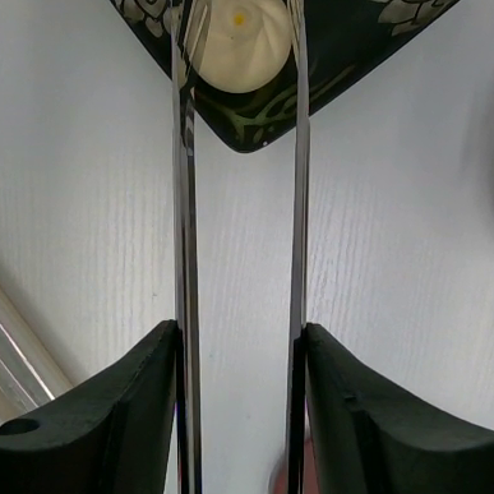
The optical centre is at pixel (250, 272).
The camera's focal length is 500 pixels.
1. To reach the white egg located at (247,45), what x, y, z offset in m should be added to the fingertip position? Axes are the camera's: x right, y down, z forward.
0.000, -0.137, 0.108
